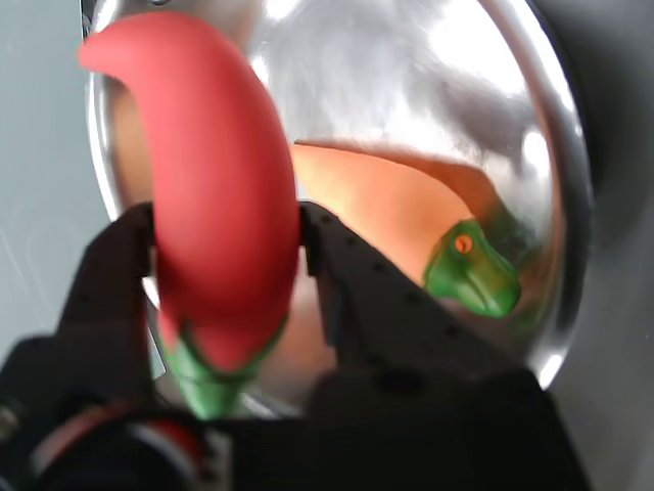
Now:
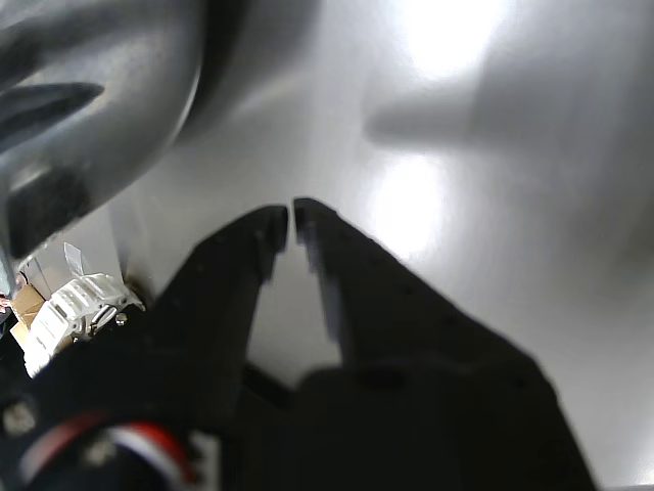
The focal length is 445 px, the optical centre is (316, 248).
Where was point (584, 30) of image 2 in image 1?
out of view
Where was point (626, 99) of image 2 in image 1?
out of view
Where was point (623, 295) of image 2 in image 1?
out of view
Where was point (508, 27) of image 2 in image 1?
out of view
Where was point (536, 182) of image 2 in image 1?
out of view
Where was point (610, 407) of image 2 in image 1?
out of view
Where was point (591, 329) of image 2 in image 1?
out of view
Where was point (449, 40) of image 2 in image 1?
out of view
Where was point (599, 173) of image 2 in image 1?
out of view
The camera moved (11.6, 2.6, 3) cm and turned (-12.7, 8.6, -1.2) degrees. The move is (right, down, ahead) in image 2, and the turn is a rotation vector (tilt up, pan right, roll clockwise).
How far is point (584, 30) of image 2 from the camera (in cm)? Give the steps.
Match in image 1: out of view, so can't triangulate
Estimated depth ≈ 8.1 cm
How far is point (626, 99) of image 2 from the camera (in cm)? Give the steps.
Match in image 1: out of view, so can't triangulate
Estimated depth ≈ 8.4 cm
